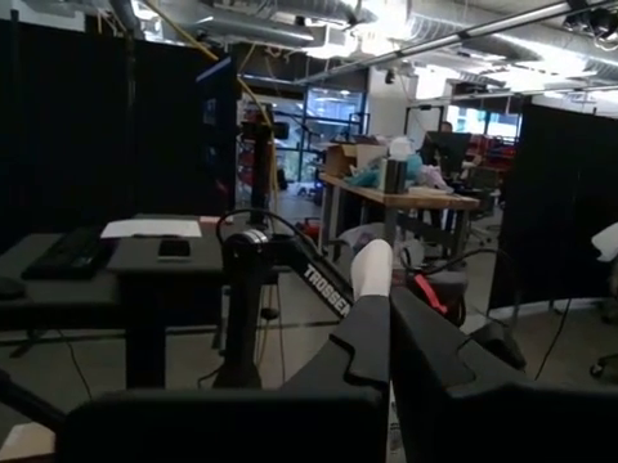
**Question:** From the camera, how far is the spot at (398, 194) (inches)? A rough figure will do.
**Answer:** roughly 106 in

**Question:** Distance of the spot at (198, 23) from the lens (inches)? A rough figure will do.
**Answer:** roughly 213 in

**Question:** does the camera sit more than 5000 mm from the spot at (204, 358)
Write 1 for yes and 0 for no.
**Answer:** 0

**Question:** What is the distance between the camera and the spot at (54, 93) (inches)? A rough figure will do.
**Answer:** roughly 89 in

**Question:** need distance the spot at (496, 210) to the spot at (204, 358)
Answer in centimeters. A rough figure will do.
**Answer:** roughly 369 cm

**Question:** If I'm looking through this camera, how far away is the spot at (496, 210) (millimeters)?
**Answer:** roughly 4681 mm

